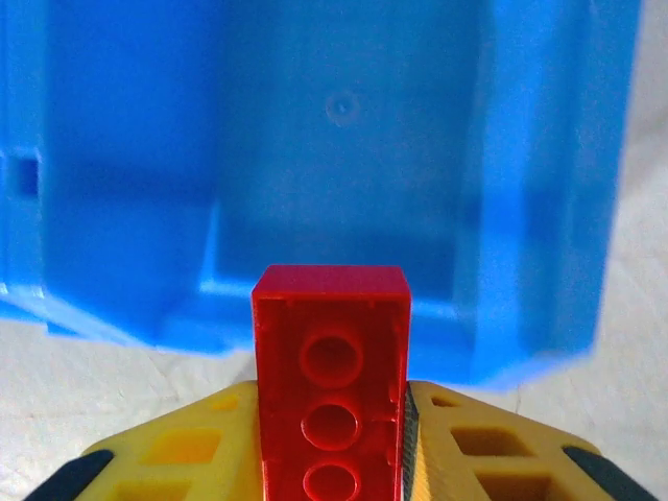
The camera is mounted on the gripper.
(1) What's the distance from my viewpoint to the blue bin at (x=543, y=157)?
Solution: Approximately 13.3 centimetres.
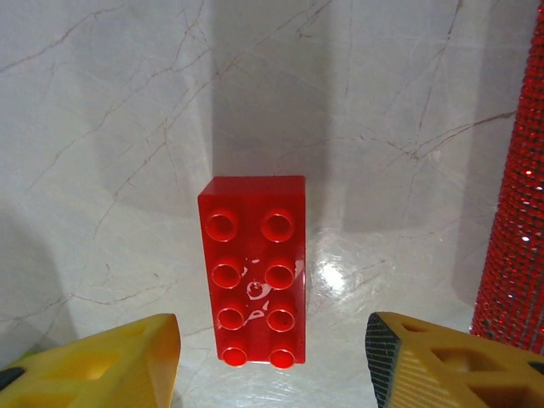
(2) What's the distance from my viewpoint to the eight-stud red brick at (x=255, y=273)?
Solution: Approximately 10.2 centimetres.
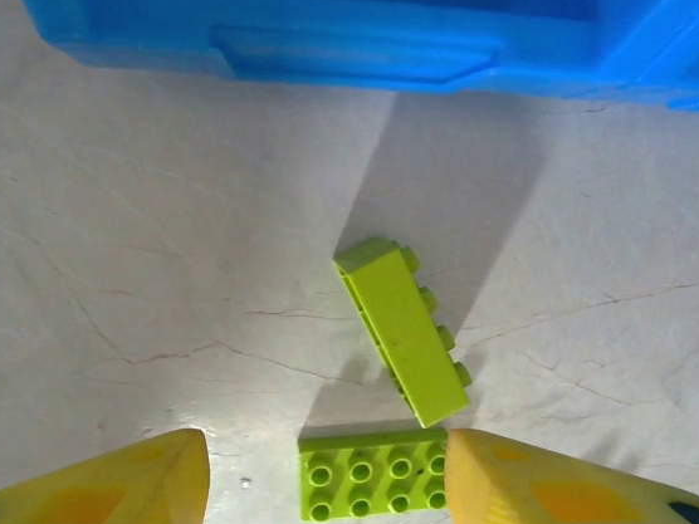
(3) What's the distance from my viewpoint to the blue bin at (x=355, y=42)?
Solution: Approximately 12.6 centimetres.
